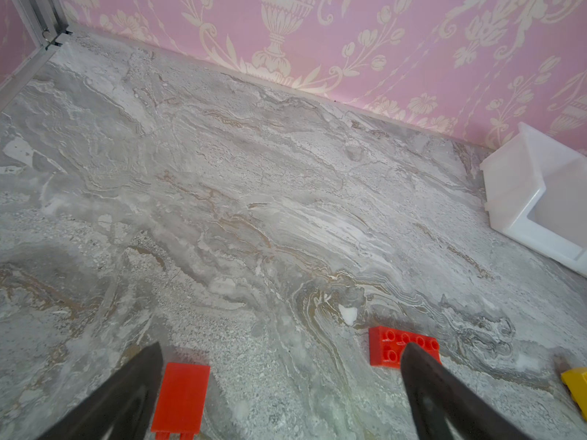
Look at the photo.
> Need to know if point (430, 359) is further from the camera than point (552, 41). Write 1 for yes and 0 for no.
0
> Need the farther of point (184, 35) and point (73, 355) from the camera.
point (184, 35)
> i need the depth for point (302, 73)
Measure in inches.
roughly 16.3 inches
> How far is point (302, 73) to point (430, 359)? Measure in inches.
roughly 16.9 inches
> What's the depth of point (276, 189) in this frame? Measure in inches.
roughly 11.9 inches
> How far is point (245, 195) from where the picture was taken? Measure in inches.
roughly 11.2 inches
